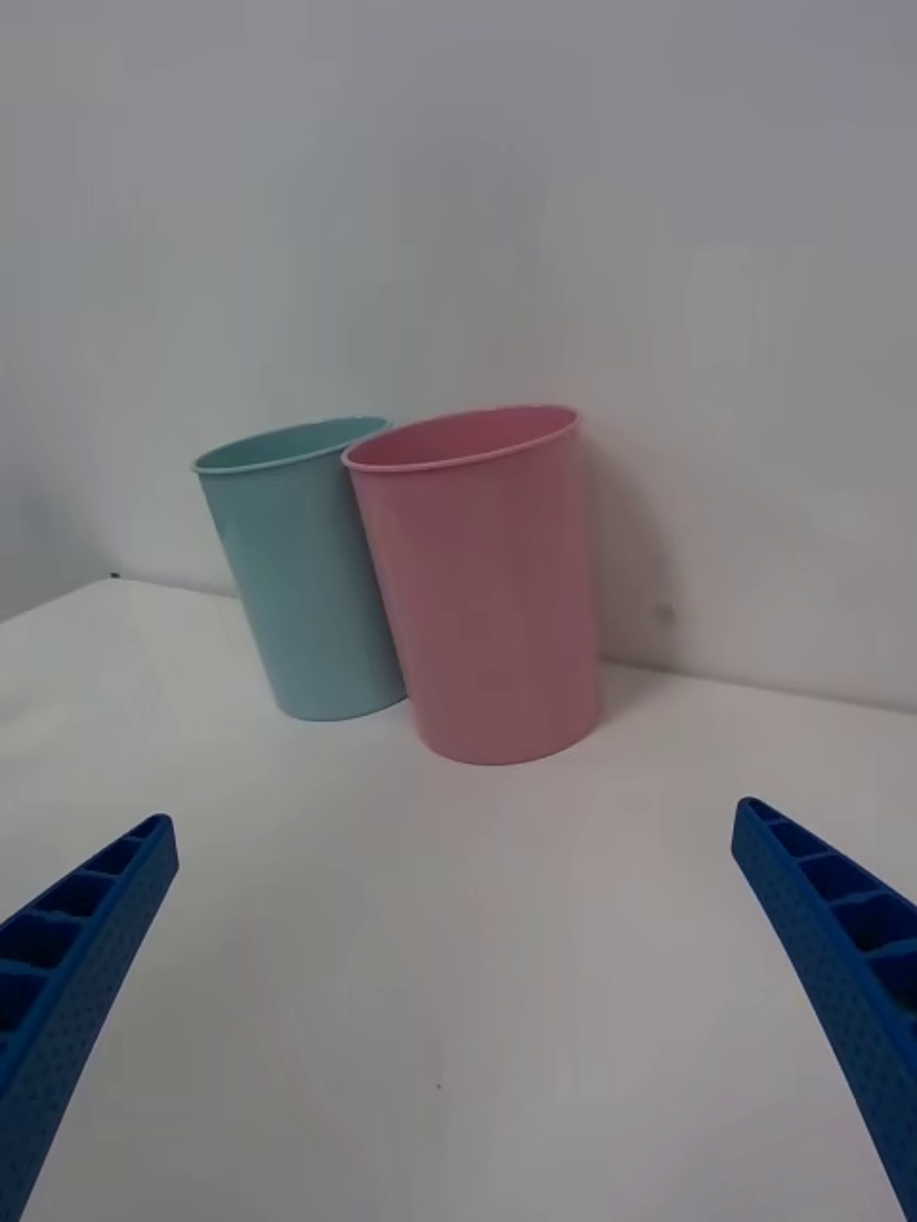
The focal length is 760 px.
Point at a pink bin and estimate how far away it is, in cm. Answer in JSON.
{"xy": [482, 558], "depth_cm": 46.2}
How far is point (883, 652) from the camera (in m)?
0.50
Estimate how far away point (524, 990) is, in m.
0.36
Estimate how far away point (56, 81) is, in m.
0.75
